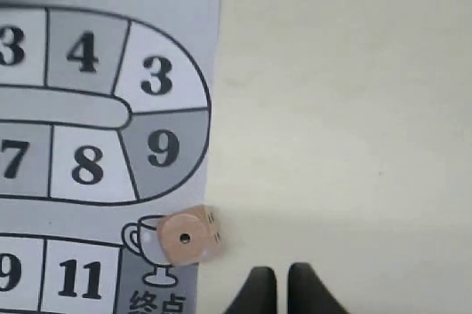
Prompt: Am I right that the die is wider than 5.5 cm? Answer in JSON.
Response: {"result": false}

